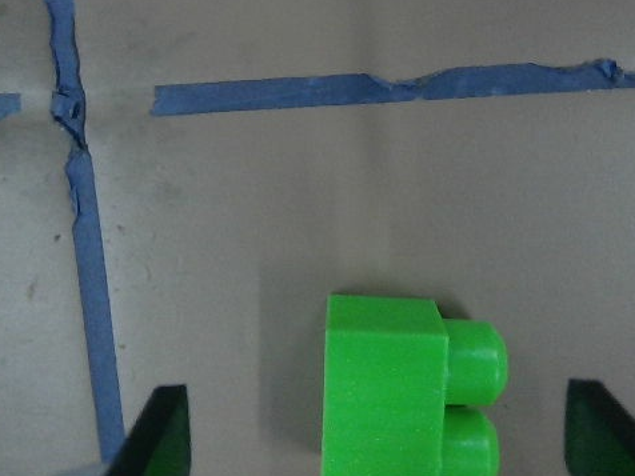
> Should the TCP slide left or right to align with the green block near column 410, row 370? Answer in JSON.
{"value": "right"}
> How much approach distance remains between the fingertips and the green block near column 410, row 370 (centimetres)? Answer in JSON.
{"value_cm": 2.8}
